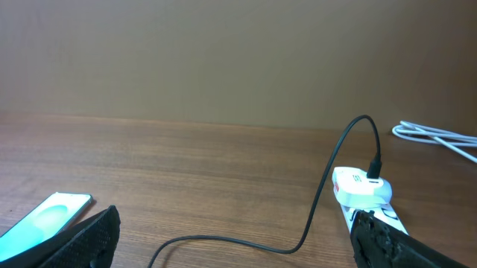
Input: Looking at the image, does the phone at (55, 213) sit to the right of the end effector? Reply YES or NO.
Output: NO
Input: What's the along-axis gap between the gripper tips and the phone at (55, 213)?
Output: Moving straight along its axis, the tool tip reaches the level of the phone at (55, 213) after 18.7 cm.
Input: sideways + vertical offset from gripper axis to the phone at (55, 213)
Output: To line the gripper up with the phone at (55, 213) in its own frame, it should move 25.7 cm to the left and 17.2 cm down.
